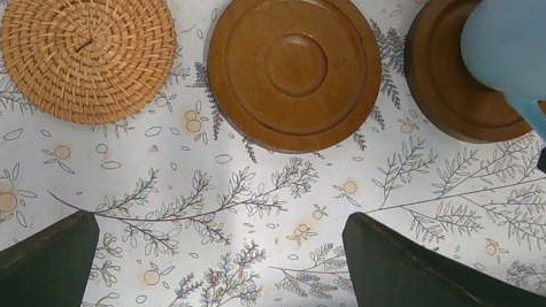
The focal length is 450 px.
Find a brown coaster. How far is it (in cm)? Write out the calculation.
Pixel: (294, 63)
Opposite edges: (208, 64), (379, 64)
Size in pixels = 379 - 208 = 171 px
True size ≈ 10.8 cm
Distance from the camera = focal length × true size / size in pixels = 450 × 10.8 / 171 = 28.4 cm
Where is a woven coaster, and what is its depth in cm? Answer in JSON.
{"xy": [87, 40], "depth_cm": 25.9}
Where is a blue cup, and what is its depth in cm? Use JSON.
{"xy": [544, 21], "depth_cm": 21.3}
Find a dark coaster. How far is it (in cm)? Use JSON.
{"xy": [452, 90], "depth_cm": 28.8}
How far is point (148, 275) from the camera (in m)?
0.26
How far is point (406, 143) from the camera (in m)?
0.29
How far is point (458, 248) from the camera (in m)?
0.29
